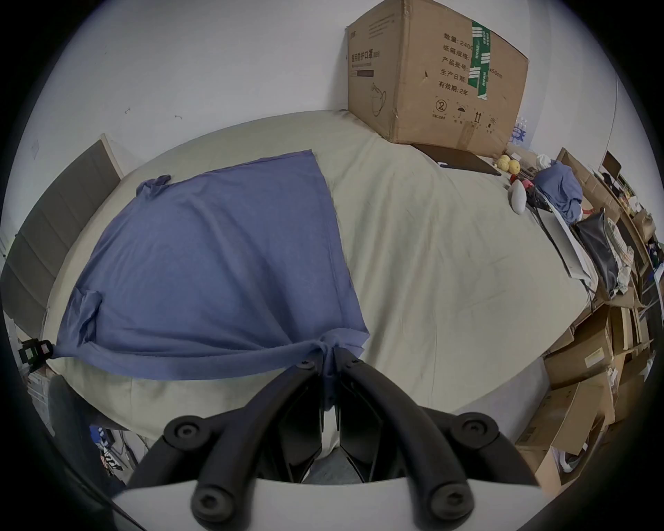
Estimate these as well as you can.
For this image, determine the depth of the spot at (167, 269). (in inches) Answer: 8.8 in
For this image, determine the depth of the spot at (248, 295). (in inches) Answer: 8.0 in
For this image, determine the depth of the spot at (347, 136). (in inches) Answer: 20.0 in
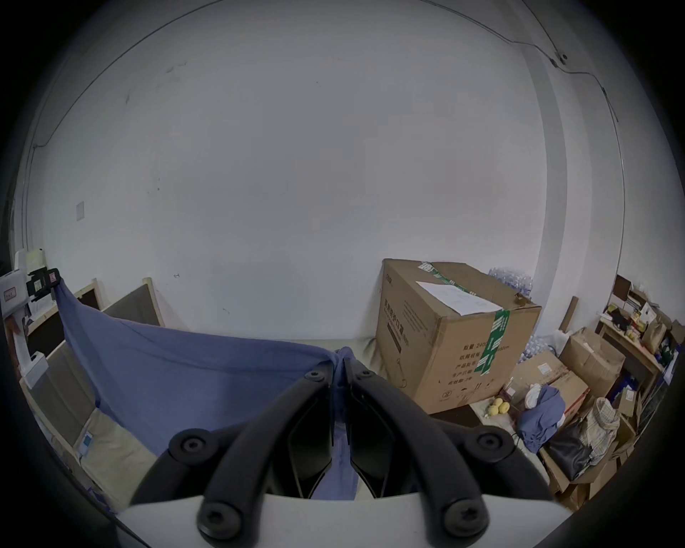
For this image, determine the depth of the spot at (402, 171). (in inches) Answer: 37.0 in
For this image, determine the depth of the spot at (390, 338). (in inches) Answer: 35.2 in
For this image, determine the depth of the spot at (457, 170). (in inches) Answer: 37.3 in
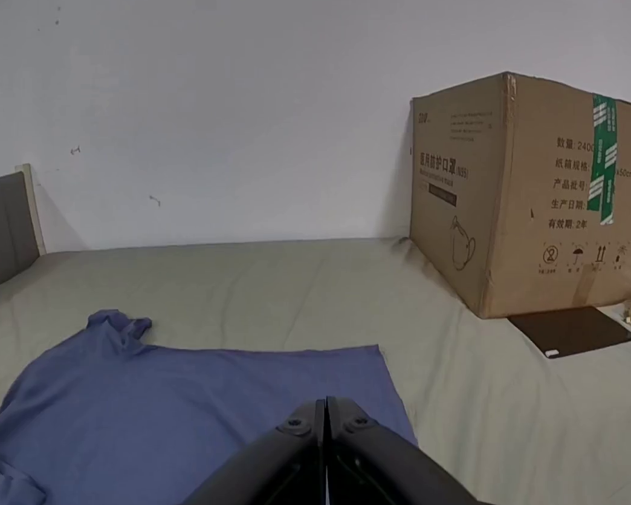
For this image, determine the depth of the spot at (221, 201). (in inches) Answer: 45.8 in
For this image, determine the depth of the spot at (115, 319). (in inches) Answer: 25.1 in
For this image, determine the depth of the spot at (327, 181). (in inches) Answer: 45.5 in
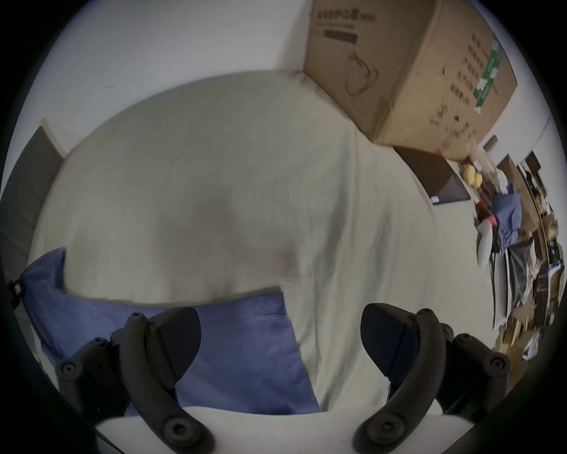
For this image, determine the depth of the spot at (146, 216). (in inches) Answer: 7.1 in
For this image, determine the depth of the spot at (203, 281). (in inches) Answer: 6.2 in
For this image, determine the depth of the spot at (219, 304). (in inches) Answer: 5.9 in
